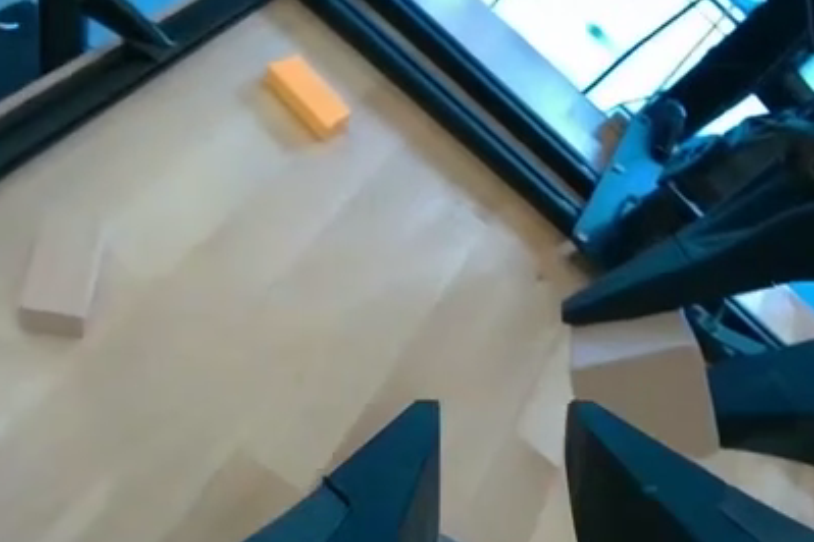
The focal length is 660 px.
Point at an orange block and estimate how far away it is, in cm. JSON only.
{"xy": [307, 94], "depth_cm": 48.1}
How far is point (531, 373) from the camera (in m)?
0.503
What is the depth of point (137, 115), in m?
0.423
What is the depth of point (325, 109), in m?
0.484
